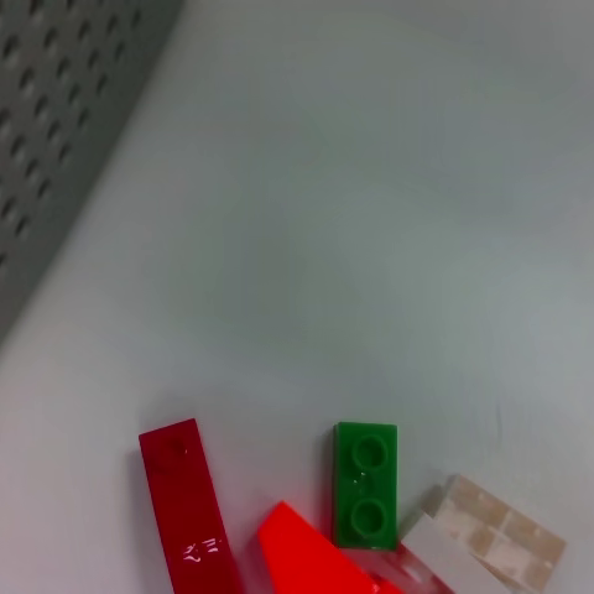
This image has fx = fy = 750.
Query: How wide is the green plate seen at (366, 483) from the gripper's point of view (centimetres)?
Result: 1.6 centimeters.
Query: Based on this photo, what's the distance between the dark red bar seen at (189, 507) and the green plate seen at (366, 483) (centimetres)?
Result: 4.4 centimeters.
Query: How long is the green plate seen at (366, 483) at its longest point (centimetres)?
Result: 3.0 centimeters.
